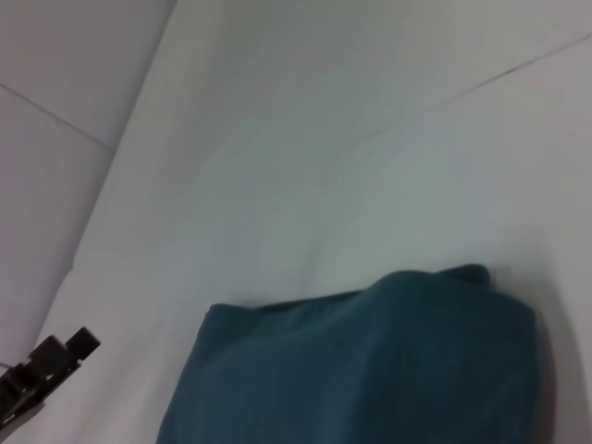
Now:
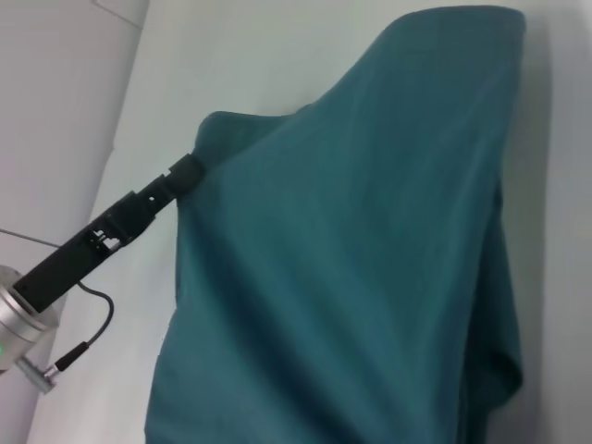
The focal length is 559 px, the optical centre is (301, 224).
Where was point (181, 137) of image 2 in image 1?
[146, 275]
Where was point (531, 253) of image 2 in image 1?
out of view
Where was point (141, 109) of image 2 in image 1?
[107, 233]
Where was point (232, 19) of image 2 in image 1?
[208, 170]
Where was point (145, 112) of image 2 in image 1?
[111, 238]
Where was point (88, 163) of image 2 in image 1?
[43, 279]
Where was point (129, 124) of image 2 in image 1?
[93, 246]
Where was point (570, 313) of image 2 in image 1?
out of view
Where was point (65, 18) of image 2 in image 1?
[41, 136]
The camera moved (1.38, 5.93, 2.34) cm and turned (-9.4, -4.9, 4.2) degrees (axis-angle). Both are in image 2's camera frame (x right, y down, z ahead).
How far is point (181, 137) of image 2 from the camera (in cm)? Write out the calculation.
In image 1: (146, 275)
Lens distortion: small
Without the rotation = (146, 275) rotated by (9.4, 4.9, -4.2) degrees = (198, 192)
Parallax in y = 192 - 137 = 55 px
Pixels from centre = 192 - 224 = -32 px
Depth = (focal length × move down - pixels from centre × move ahead) / parallax = (559 × 5.93 - (-32) × 2.34) / 55 = (3314.87 - (-74.88)) / 55 = 3389.75 / 55 = 61.6 cm
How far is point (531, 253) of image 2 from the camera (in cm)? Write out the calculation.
In image 1: out of view, so can't triangulate
Depth ≈ 22.9 cm
